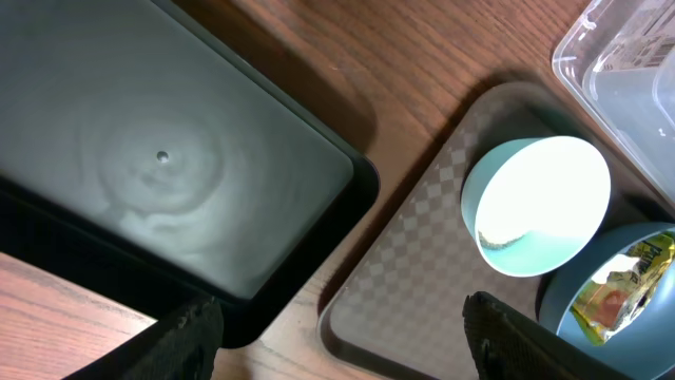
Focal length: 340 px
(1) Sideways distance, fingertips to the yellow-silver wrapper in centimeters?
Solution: right 26.0 cm
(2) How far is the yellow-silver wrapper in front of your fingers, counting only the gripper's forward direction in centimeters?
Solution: 17.3 cm
